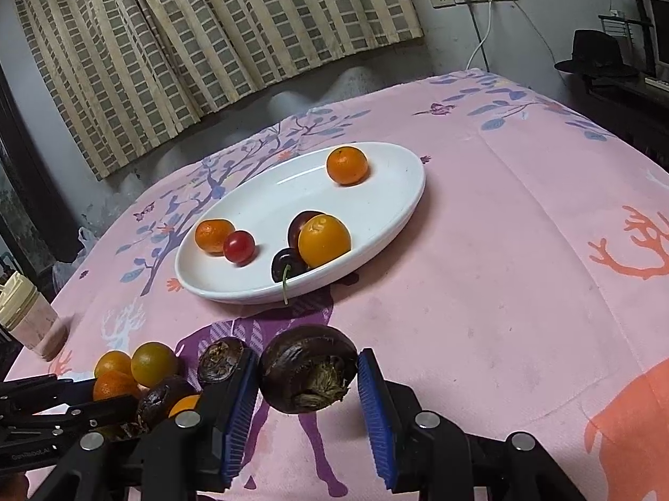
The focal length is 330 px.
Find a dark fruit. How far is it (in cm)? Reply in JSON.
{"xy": [307, 371], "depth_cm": 11.2}
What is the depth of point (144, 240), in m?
0.513
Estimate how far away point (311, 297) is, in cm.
24.4
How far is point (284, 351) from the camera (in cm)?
11.7
